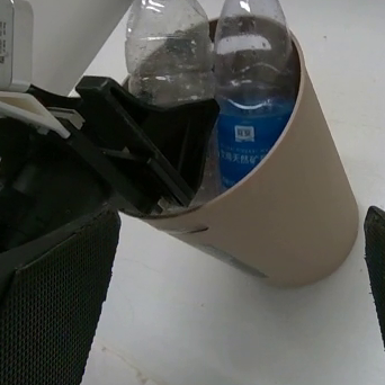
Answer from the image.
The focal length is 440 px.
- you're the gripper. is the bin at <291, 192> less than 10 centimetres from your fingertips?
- no
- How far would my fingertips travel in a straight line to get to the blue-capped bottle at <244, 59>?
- I'd put it at 19.9 centimetres.
